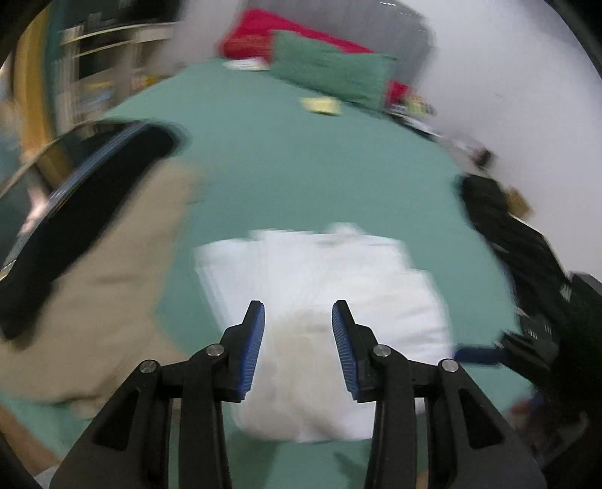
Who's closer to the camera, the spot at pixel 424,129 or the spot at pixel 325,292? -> spot at pixel 325,292
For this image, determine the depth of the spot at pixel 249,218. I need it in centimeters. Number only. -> 31.1
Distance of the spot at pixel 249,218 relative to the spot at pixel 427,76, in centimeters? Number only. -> 209.9
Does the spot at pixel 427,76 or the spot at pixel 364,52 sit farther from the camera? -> spot at pixel 427,76
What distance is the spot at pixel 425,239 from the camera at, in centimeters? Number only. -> 43.6
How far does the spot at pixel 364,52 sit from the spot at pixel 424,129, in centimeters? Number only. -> 61.5
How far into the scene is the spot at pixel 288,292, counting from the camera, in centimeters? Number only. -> 24.8
